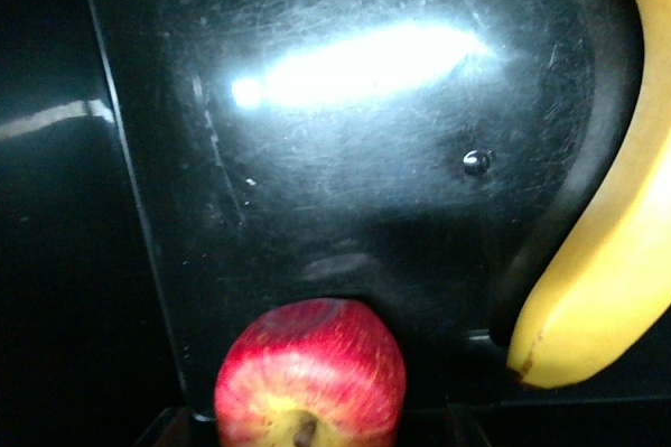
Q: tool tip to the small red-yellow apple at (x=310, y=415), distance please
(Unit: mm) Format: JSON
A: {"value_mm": 25}
